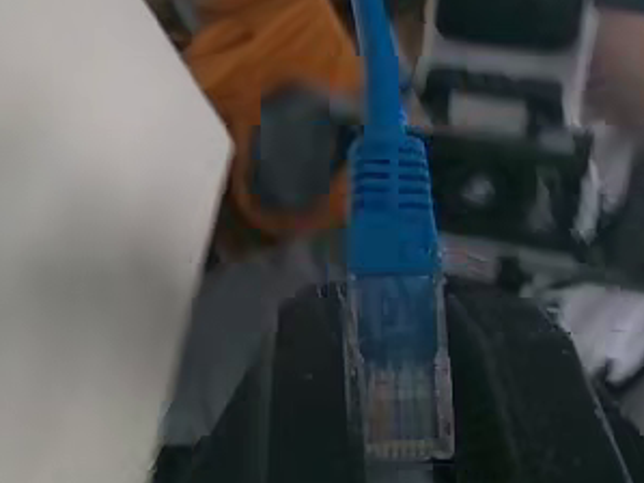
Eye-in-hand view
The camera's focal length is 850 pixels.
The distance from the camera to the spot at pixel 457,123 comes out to 22.2 centimetres.
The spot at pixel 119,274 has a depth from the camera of 38.5 centimetres.
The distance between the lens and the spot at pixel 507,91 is 22.5 centimetres.
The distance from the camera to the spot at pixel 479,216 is 22.3 centimetres.
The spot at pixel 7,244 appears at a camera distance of 31.5 centimetres.
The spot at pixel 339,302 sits 8.9 centimetres from the camera.
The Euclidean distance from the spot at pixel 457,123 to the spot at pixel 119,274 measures 21.2 centimetres.
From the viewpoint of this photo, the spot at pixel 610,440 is 6.9 centimetres away.
